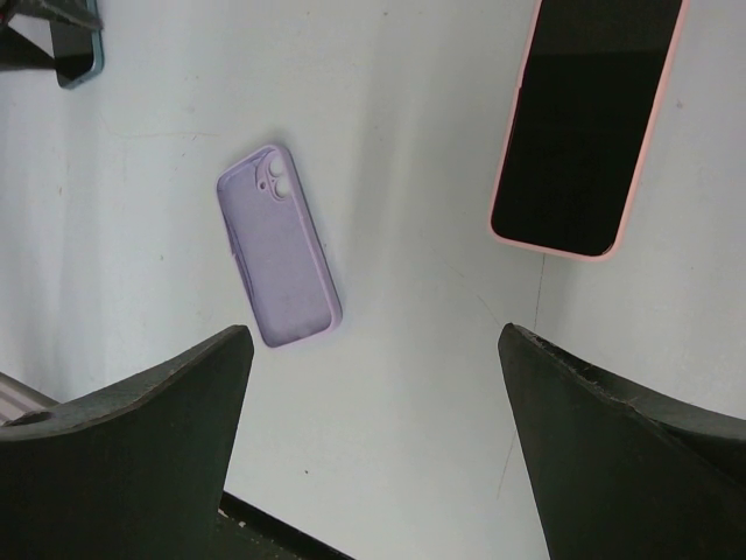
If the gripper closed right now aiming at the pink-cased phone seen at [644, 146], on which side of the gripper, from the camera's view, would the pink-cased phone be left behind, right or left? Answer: right
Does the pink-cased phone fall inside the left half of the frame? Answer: no
